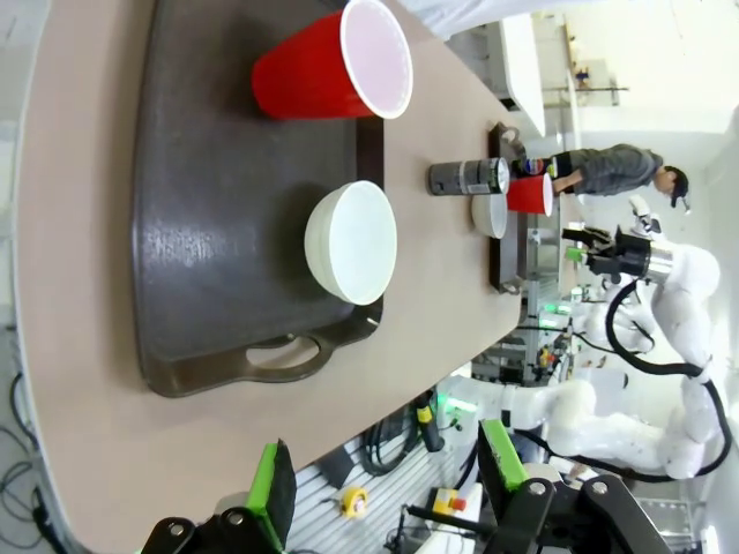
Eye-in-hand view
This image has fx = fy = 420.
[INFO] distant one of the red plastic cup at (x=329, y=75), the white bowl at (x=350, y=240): the white bowl
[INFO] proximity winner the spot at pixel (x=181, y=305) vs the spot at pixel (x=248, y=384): the spot at pixel (x=181, y=305)
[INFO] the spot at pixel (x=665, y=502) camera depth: 3058 mm
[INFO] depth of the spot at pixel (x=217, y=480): 310 mm
